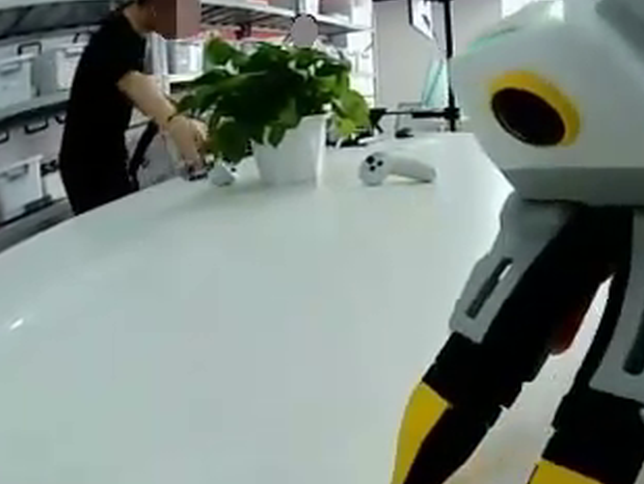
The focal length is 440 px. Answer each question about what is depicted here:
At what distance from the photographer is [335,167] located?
0.991 meters

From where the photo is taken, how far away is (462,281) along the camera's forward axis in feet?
1.083

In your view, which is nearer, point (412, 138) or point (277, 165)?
point (277, 165)

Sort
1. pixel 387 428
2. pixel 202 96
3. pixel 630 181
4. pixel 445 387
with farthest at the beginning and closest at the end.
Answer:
1. pixel 202 96
2. pixel 387 428
3. pixel 445 387
4. pixel 630 181

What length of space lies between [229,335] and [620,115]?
26.4cm

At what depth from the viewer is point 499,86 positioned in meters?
0.112

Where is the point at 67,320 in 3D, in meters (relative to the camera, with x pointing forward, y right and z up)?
(0.371, -0.250, -0.060)

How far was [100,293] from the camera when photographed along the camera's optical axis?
0.424m

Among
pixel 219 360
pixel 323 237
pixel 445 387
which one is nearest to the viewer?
pixel 445 387

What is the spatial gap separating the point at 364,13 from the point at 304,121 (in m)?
4.480

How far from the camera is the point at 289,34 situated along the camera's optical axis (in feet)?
12.161

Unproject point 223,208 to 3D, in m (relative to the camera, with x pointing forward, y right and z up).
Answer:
(0.711, -0.162, 0.058)

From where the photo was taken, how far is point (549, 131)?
0.365ft

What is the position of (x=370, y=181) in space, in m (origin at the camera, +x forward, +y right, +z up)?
(0.746, 0.080, 0.104)

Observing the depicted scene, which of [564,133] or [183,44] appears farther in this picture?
[183,44]

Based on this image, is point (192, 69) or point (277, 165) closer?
point (277, 165)

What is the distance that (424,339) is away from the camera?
0.256 meters

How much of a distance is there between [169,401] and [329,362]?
96mm

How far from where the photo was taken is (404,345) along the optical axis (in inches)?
9.95

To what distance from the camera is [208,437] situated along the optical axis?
7.71 inches

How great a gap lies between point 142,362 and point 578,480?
0.270 meters

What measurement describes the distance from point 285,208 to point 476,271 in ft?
1.616

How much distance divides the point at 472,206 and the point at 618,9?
1.589 feet
